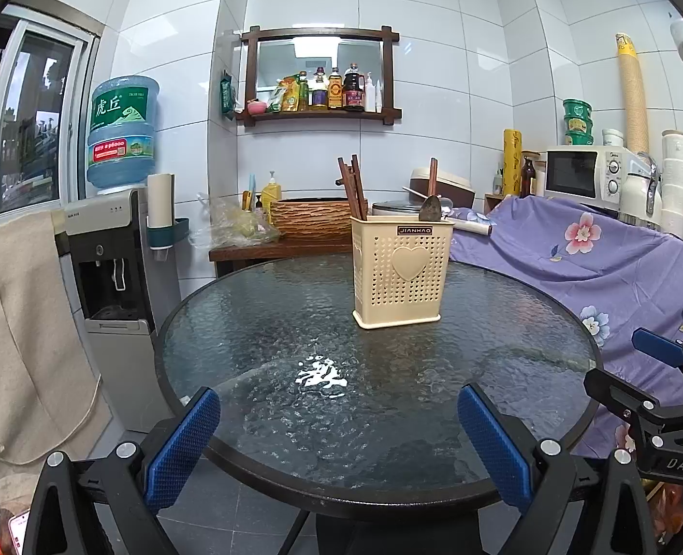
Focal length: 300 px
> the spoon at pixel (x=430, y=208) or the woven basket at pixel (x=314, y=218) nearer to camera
spoon
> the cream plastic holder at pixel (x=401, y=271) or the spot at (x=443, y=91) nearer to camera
cream plastic holder at pixel (x=401, y=271)
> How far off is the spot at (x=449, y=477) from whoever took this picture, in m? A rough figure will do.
0.18
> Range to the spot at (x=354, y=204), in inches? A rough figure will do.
17
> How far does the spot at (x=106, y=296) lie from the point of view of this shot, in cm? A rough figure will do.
80
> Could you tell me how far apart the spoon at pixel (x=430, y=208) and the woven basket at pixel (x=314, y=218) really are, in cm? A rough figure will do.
63
